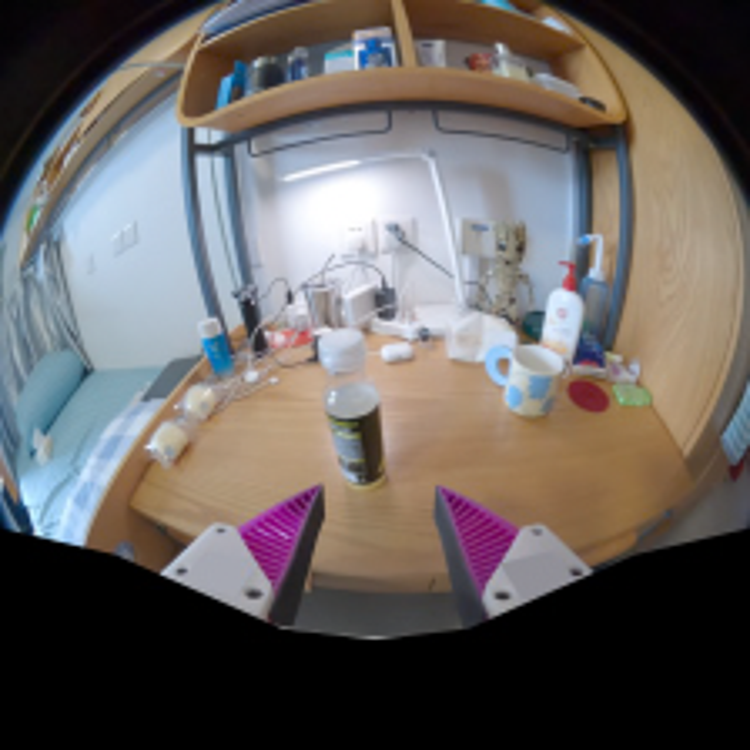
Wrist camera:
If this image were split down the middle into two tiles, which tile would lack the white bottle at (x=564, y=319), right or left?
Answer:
left
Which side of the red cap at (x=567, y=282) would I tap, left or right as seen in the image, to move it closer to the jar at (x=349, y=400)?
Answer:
right
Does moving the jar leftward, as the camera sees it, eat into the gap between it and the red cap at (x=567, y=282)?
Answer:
no
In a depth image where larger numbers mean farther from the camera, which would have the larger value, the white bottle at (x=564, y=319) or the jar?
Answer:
the white bottle
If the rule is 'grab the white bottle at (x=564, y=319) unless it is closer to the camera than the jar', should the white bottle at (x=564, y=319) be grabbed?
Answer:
yes
